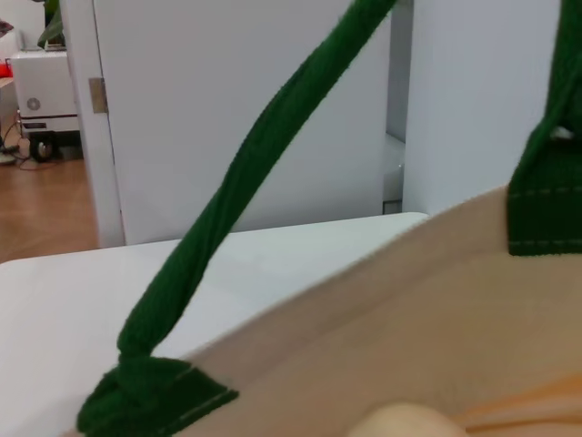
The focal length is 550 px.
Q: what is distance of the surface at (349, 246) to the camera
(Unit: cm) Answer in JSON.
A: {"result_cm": 65.7}
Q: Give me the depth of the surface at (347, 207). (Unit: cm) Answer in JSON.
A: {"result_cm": 75.7}
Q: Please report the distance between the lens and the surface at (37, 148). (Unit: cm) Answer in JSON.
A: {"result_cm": 270.8}
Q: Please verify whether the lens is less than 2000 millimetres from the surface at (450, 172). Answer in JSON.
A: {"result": true}
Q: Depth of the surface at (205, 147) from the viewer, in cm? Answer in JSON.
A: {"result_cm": 67.1}
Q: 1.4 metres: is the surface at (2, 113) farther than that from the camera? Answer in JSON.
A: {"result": true}
